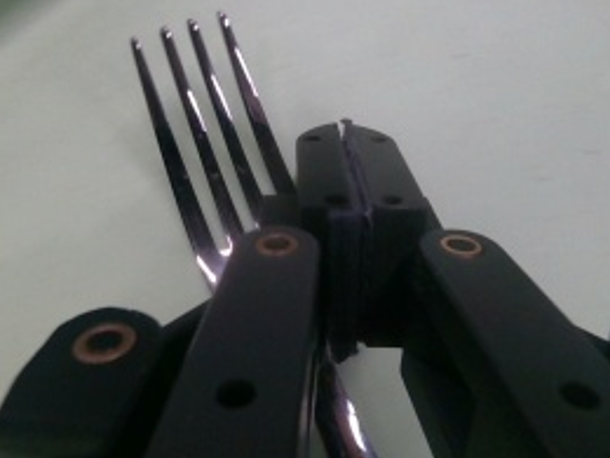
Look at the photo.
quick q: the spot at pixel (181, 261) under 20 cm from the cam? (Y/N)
Y
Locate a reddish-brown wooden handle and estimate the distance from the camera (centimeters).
No reddish-brown wooden handle visible
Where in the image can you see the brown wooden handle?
No brown wooden handle in view
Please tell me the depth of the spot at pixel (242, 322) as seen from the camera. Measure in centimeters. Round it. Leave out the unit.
6
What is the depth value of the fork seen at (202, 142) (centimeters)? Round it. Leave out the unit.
10
